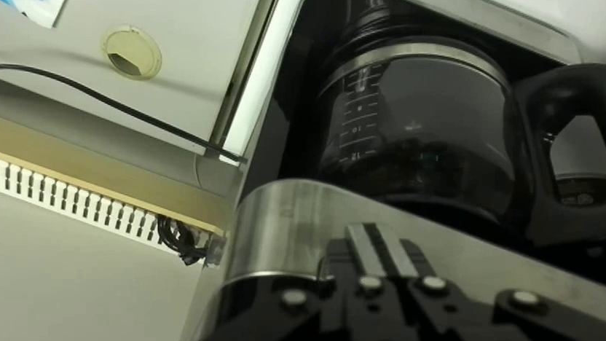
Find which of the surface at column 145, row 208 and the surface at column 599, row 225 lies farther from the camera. The surface at column 145, row 208
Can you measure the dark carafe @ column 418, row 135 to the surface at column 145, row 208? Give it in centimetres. 35.7 centimetres
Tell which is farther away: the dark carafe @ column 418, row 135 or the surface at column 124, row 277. The surface at column 124, row 277
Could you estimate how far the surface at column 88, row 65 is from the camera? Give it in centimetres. 60.7 centimetres
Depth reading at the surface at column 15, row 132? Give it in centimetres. 55.5 centimetres
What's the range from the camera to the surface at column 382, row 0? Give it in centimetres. 34.1 centimetres
